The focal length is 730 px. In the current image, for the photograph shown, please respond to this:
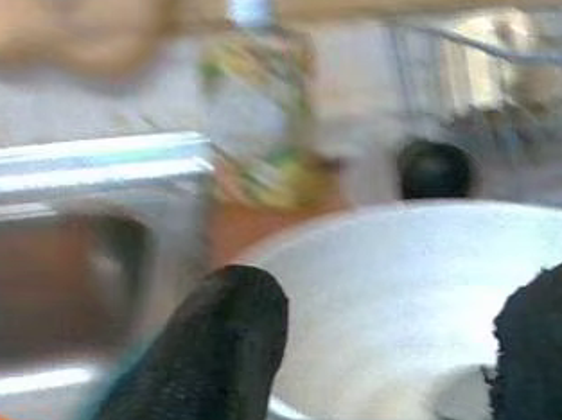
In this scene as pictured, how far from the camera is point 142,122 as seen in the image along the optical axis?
0.63 meters

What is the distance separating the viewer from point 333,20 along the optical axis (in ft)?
1.99

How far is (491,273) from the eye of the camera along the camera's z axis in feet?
0.92

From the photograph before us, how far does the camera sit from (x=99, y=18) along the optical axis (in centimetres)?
58.4

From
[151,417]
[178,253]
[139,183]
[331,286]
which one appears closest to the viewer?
[151,417]

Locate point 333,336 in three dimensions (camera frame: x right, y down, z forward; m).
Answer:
(0.020, 0.048, 0.271)

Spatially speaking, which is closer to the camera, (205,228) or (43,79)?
(205,228)

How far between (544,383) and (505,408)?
0.01m

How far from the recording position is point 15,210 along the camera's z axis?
0.56m

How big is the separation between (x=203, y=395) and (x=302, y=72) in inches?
17.36

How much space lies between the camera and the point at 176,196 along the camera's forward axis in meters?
0.55

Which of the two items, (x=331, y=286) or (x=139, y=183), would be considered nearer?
(x=331, y=286)

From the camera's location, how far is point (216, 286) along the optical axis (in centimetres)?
8.9

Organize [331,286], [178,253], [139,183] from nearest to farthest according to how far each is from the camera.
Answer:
[331,286]
[178,253]
[139,183]

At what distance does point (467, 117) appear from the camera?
0.51m

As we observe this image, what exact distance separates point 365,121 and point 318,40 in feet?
0.26

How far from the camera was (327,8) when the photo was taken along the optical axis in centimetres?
60.6

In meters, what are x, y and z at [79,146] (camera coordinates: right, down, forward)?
(-0.169, -0.054, 0.626)

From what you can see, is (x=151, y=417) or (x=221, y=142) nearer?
(x=151, y=417)

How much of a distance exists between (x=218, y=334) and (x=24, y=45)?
567mm

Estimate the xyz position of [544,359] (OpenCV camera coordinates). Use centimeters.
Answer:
(3.0, 1.7, 8.0)

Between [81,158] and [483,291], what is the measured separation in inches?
16.59

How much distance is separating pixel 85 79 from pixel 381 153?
262 mm
